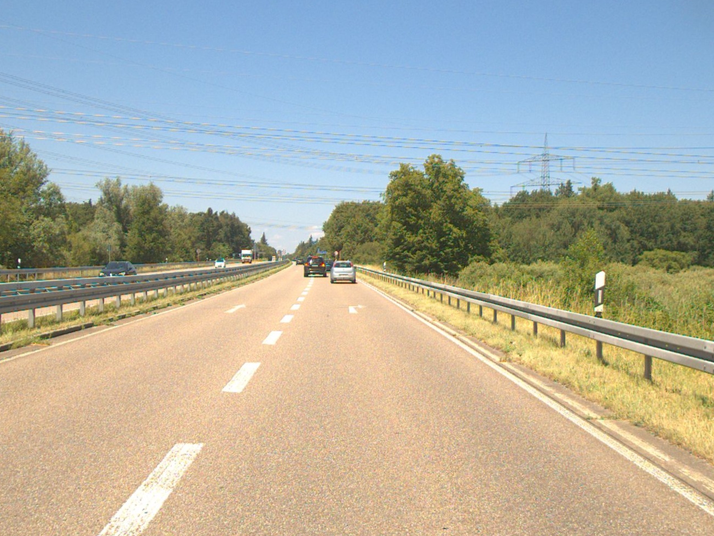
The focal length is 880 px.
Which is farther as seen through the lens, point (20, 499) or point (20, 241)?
point (20, 241)

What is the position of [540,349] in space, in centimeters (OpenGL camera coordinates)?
(295, -125, -1422)

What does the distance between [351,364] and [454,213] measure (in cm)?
6551

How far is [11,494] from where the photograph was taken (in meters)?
5.81

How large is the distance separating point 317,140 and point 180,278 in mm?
23084

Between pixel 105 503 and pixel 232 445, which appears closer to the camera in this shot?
pixel 105 503

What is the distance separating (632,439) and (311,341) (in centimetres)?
958

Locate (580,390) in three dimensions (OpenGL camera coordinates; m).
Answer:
(2.66, -1.39, -10.53)

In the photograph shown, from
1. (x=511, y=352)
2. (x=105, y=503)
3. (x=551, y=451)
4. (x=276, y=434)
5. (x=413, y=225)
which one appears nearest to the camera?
(x=105, y=503)

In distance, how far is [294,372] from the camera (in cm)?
1216

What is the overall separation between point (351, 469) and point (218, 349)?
29.2ft

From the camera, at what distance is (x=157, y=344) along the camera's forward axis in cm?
1614

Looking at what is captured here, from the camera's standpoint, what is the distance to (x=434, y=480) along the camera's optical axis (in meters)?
6.22

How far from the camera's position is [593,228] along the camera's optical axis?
4081 cm

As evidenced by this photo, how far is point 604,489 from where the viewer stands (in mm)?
6064

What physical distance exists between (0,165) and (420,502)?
72464 mm

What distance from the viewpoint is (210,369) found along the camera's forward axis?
41.0 feet

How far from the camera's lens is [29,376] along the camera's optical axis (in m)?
11.7

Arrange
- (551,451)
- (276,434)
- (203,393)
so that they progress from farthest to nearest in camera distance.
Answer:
(203,393)
(276,434)
(551,451)

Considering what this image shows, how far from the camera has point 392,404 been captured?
31.1 feet

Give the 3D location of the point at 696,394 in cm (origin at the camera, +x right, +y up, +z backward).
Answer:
(356, -126, -926)

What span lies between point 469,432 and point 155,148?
58764 mm

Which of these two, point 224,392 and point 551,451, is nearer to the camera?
point 551,451
